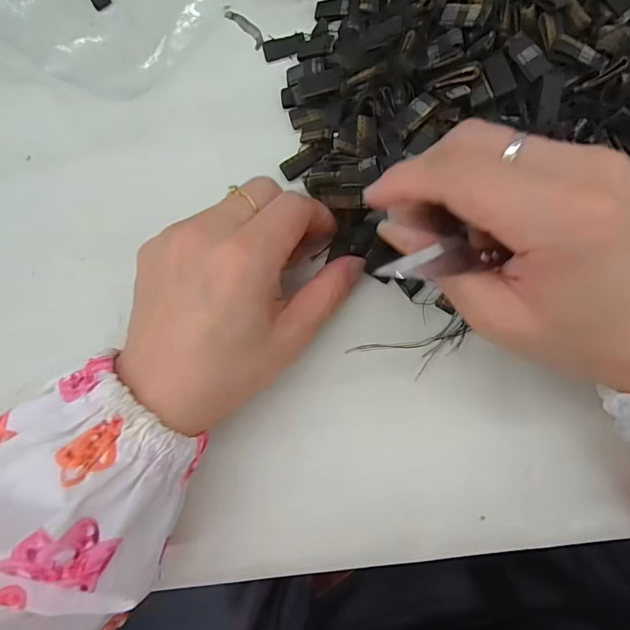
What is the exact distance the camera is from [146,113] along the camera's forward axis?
9.65 inches

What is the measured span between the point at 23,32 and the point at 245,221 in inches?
8.76

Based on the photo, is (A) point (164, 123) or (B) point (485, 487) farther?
(A) point (164, 123)

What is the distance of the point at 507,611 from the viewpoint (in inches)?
9.93

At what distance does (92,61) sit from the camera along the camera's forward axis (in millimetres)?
254

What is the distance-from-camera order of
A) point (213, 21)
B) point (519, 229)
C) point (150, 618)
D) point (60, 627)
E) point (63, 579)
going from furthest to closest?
point (150, 618) → point (213, 21) → point (60, 627) → point (63, 579) → point (519, 229)

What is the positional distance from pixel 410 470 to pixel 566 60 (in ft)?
0.646

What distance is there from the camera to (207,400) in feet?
0.566

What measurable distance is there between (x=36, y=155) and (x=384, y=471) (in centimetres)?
26.7

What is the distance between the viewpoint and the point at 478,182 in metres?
0.118

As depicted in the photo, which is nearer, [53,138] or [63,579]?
[63,579]

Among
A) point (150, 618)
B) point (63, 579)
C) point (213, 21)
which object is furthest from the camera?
point (150, 618)

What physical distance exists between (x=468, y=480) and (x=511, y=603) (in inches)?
5.50

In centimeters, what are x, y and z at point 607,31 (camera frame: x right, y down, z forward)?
(12.4, -12.0, 16.9)

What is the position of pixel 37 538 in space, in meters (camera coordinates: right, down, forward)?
(-0.086, 0.070, 0.135)

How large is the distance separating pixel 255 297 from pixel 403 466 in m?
0.112

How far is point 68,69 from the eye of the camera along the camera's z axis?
0.256 meters

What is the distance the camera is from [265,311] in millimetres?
166

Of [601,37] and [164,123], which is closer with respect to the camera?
[601,37]

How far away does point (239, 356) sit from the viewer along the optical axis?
0.167 m

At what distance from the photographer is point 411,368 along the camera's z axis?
0.660 feet

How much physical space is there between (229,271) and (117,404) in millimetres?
64

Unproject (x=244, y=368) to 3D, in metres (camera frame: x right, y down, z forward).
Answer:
(-0.029, 0.022, 0.174)
